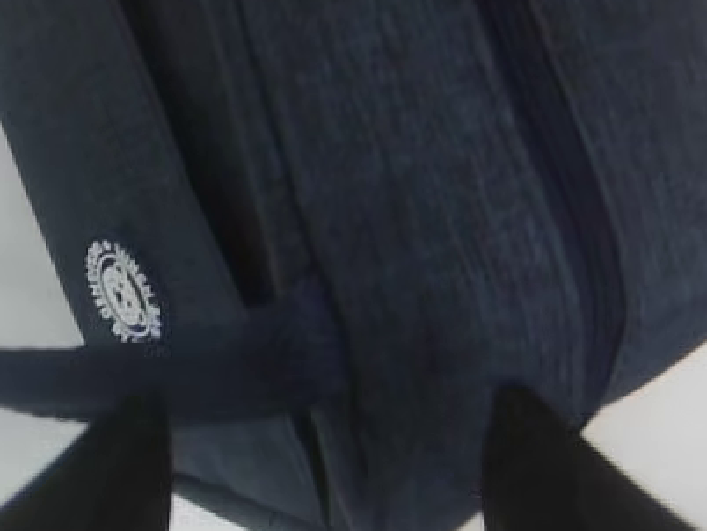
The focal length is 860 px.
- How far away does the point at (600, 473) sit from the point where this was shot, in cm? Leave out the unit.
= 9.5
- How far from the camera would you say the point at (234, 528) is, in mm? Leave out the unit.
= 335
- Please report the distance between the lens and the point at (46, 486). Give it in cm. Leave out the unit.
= 9.0
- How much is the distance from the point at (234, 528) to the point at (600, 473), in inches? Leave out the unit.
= 10.3
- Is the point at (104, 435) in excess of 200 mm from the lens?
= No.
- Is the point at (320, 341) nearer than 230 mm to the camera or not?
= Yes.
